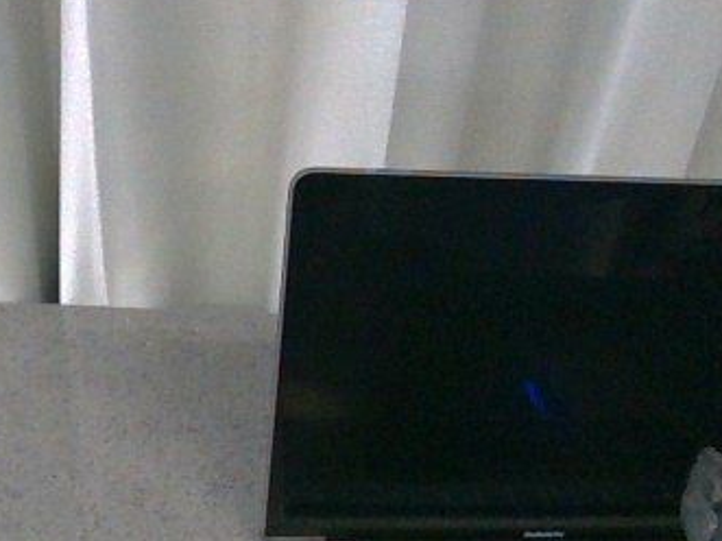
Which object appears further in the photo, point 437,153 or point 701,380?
point 437,153

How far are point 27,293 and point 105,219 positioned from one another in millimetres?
105

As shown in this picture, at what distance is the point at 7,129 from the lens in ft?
1.849

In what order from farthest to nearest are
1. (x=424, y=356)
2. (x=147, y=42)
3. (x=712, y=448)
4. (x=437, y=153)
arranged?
(x=437, y=153), (x=147, y=42), (x=712, y=448), (x=424, y=356)

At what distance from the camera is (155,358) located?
0.586 meters

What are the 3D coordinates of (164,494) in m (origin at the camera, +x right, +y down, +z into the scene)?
(-0.110, 0.126, 0.478)

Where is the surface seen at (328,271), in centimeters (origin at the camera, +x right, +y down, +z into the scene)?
(-1.5, 0.1, 37.7)

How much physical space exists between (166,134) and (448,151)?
18.8 cm

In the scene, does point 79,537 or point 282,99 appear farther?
point 282,99

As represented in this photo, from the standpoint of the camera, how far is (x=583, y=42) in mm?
587

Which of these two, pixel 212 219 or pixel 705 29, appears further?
pixel 212 219

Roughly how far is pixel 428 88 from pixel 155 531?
31.7cm

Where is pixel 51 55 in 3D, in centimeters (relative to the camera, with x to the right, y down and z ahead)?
(-21.1, -14.7, 57.5)

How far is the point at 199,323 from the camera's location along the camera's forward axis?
630 mm

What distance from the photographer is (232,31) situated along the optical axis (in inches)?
22.61

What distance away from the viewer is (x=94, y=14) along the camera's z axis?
500 millimetres

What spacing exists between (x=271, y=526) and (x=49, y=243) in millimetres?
306

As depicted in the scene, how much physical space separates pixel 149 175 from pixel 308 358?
0.245m

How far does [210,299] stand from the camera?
683 millimetres

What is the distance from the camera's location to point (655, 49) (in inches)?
22.31

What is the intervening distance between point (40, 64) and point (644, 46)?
1.274 feet

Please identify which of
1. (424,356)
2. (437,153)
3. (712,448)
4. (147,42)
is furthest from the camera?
(437,153)

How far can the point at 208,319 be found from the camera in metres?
0.634
